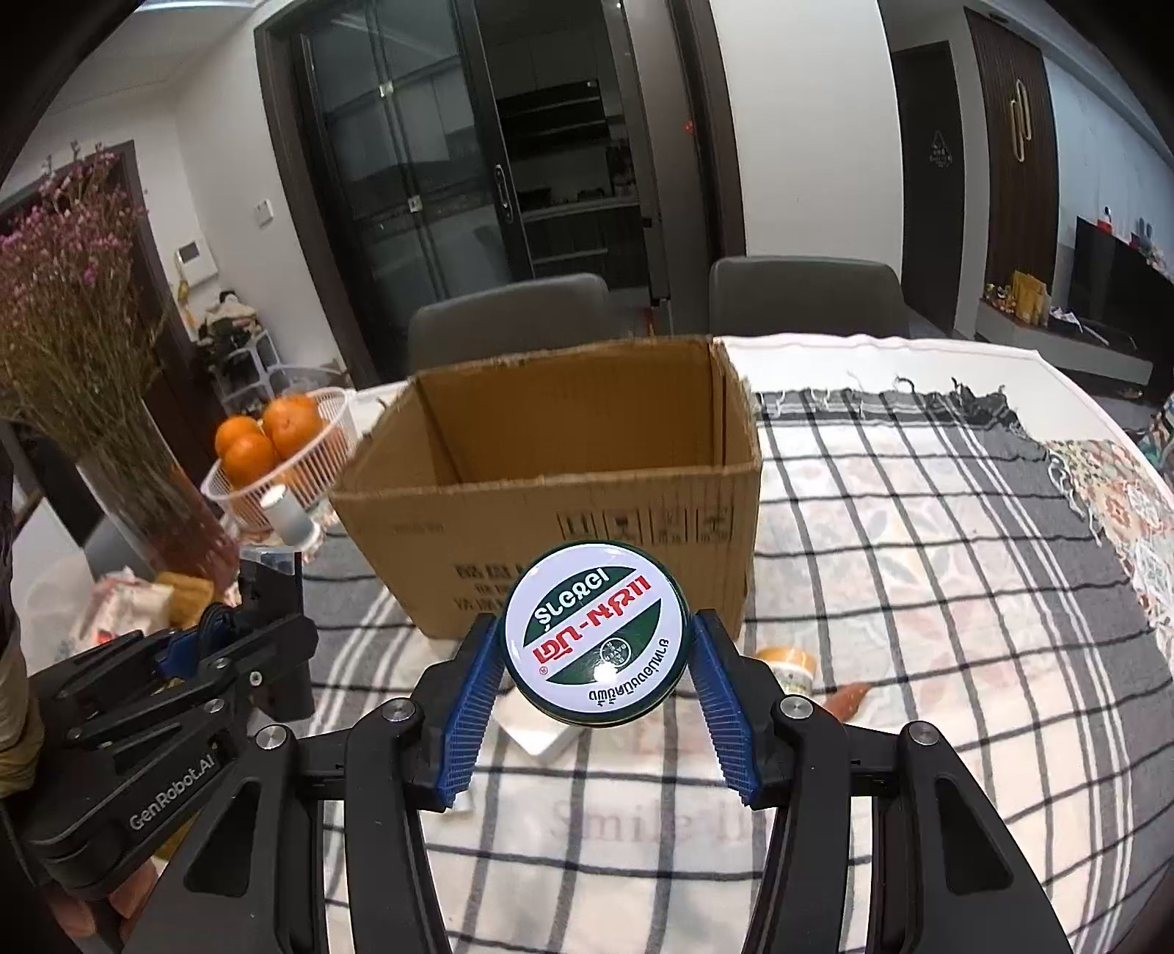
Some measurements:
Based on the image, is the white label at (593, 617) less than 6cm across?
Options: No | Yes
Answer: Yes
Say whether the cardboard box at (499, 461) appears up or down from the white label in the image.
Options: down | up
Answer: up
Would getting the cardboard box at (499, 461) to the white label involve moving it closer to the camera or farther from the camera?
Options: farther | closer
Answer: closer
